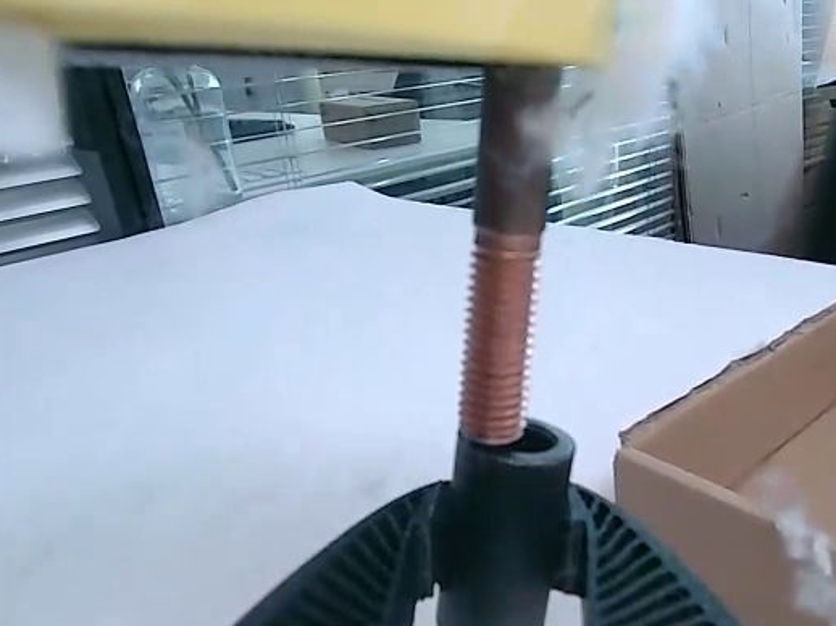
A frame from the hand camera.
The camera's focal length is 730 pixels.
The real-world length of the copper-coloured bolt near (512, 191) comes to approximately 5 centimetres.
